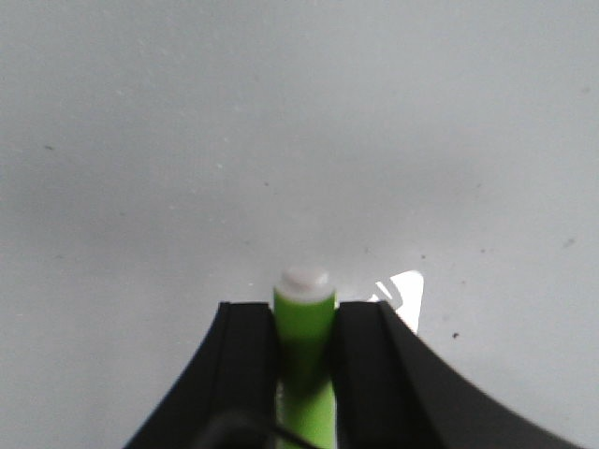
Taking depth into account, what's the distance between point (125, 253) and point (374, 370) (centimeters)?
Answer:
9.5cm
Could you estimate how far point (110, 424) is from the camera (centimeters)?
Answer:
16.3cm
How far would I have to move to get from point (110, 424) to point (349, 231) in a straight line (centimeters)?
Answer:
10.8cm
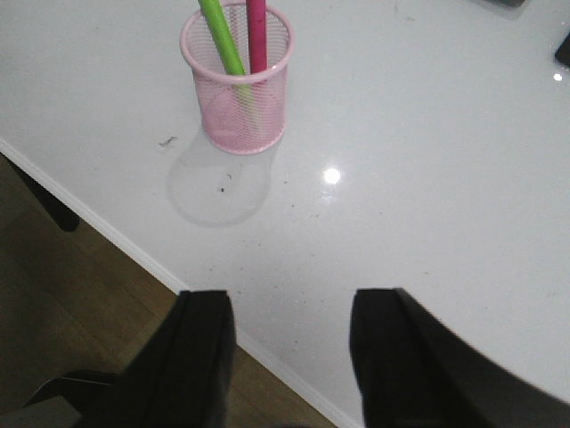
Taking depth into account, what's the distance between point (81, 268) and point (385, 88) (centimeters)?
Answer:
100.0cm
Could you estimate how far point (363, 69) is from the camera (centimeters)?
Answer:
46.7cm
How far would I have to move to get from point (363, 69) to point (500, 234) in a straight line (centimeters)?
Answer:
21.5cm
